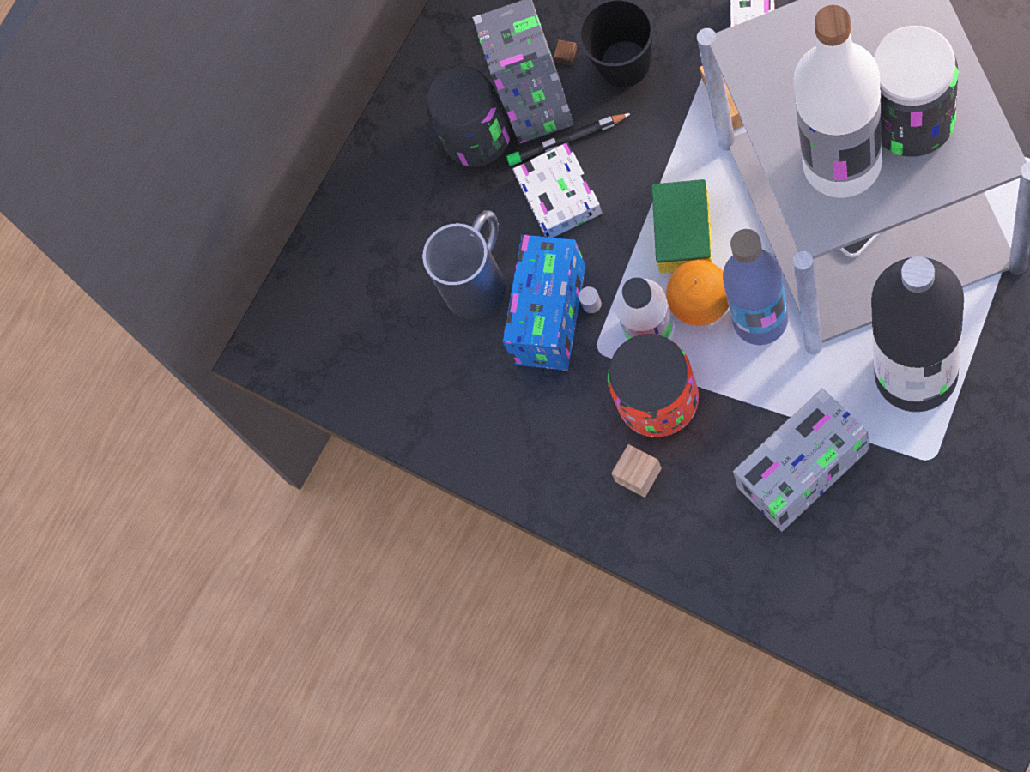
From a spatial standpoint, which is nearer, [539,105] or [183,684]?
[539,105]

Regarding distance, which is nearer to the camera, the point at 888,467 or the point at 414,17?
the point at 888,467

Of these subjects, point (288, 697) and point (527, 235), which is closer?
point (527, 235)

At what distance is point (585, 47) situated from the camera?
2.407 m

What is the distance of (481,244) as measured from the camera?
234.9 centimetres

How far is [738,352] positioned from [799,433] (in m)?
0.150

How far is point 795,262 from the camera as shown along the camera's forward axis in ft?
6.841

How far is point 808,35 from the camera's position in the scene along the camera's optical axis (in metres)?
2.153

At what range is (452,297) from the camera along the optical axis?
234.4 cm

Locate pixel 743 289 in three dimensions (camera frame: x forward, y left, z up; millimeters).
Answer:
(2200, -231, 98)

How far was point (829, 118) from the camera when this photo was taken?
1.924 metres

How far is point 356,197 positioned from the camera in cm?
247.8

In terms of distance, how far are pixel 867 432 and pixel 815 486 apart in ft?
0.252

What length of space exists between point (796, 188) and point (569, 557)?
0.969 metres

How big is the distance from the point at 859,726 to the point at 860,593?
625mm

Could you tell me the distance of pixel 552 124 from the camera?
8.012ft

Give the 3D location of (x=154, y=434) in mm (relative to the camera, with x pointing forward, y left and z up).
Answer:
(3112, 515, -69)

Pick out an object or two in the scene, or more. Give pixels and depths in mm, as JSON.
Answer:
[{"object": "sponge", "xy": [681, 223], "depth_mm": 2359}, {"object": "jar", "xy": [916, 90], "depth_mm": 1977}]
